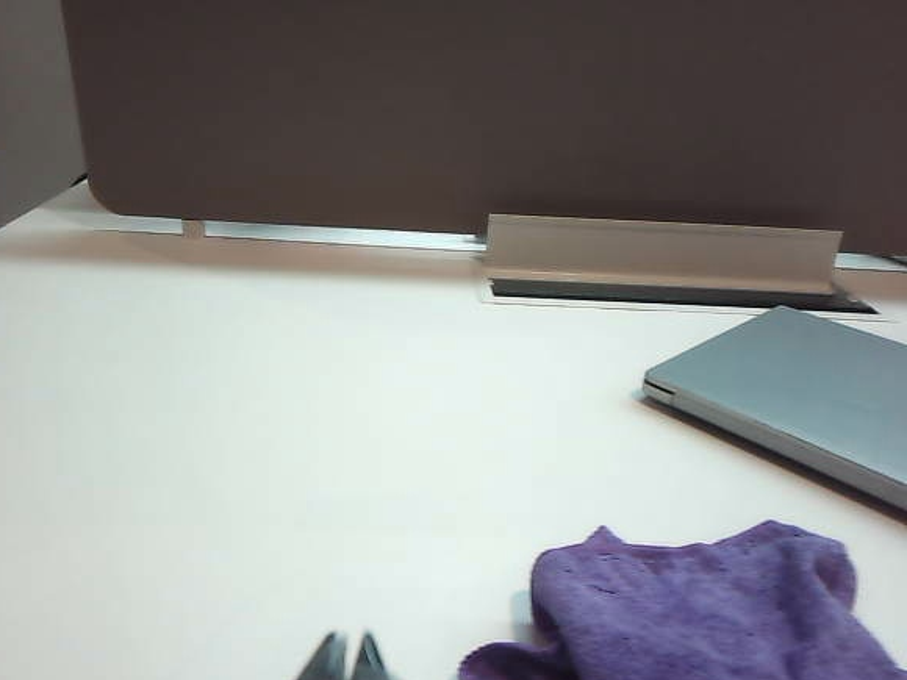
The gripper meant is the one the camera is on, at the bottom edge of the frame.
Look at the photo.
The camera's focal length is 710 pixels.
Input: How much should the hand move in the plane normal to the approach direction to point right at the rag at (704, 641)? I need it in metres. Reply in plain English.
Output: Go 0.116 metres to the right and 0.141 metres down.
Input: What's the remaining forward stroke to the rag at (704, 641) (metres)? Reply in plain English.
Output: I'd say 0.125 metres.
